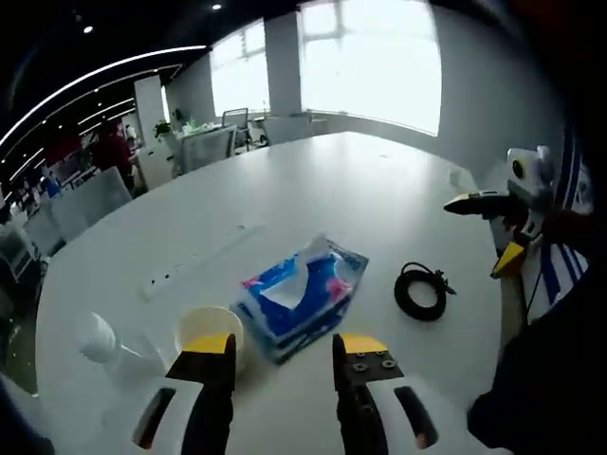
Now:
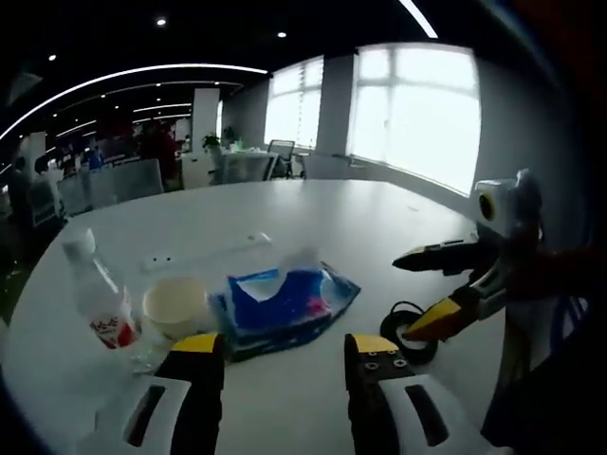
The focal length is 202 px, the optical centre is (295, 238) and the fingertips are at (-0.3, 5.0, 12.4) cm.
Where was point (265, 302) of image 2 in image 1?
[296, 306]
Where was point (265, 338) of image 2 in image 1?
[299, 336]
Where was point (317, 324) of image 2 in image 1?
[339, 307]
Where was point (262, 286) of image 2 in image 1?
[286, 290]
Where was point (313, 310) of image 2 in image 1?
[334, 294]
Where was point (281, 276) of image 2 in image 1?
[300, 273]
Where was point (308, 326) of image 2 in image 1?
[332, 312]
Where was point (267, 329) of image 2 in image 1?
[299, 327]
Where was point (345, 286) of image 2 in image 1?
[354, 261]
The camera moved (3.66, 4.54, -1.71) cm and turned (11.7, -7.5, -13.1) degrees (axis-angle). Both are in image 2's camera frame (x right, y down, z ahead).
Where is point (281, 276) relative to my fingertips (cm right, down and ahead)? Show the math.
In image 1: (300, 273)
Lens distortion: small
Without the rotation = (300, 273) rotated by (-11.7, 7.5, 13.1) degrees = (314, 321)
Parallax in y = 321 − 276 = 45 px
Pixels from centre = 321 − 238 = 83 px
Depth = (focal length × move down − pixels from centre × move ahead) / parallax = (202 × 4.54 − 83 × (-1.71)) / 45 = (917.08 − (-141.93)) / 45 = 1059.01 / 45 = 23.5 cm
Right of the camera = (x − centre x) × depth / focal length = (281 − 295) × 23.5 / 202 = -1.6 cm
Down from the camera = (y − centre y) × depth / focal length = (276 − 238) × 23.5 / 202 = 4.4 cm
From the fingertips = (right, down, depth) − fingertips = (-1.6, 4.4, 23.5) − (-0.3, 5.0, 12.4) = (-1.3, -0.6, 11.1) cm
If I closed now, would that point be between the fingertips? no
